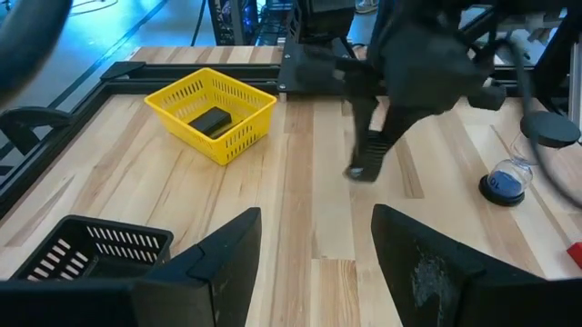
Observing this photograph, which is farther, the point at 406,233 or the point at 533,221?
the point at 533,221

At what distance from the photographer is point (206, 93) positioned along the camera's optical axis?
476 mm

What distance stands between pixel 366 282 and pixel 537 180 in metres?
0.260

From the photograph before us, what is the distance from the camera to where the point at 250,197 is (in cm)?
35.1

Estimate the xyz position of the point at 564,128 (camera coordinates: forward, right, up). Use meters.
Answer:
(0.271, 0.252, 0.035)

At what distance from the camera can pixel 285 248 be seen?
30.3 cm

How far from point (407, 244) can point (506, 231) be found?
306 millimetres

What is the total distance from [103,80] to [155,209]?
32.1cm

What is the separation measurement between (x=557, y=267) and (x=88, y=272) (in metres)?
0.455

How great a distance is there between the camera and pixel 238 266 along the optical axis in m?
0.075

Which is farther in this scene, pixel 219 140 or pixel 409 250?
pixel 219 140

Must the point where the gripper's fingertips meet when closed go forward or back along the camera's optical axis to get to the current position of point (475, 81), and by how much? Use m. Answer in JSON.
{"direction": "forward", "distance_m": 0.084}

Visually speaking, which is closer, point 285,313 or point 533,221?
point 285,313

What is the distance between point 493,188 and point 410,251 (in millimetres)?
320

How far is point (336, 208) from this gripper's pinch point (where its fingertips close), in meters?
0.232

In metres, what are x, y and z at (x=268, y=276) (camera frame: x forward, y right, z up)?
(0.283, -0.023, -0.106)

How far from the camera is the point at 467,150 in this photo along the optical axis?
396 mm

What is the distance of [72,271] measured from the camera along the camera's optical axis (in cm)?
27.4

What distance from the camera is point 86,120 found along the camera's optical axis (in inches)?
18.17

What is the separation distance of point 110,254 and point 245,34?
1812 millimetres

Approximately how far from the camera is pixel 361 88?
255mm

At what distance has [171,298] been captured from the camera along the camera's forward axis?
0.042 m

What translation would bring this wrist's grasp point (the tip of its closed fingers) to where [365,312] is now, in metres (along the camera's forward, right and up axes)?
(0.149, 0.053, -0.109)

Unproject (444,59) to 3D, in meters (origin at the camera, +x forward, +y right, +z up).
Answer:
(0.196, 0.101, 0.072)

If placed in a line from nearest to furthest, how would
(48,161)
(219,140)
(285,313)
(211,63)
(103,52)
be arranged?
(285,313), (219,140), (48,161), (211,63), (103,52)

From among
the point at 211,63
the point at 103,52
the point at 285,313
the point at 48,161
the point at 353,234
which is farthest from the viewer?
the point at 103,52

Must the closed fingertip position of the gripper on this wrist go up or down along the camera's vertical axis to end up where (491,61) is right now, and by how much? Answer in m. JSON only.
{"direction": "up", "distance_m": 0.095}
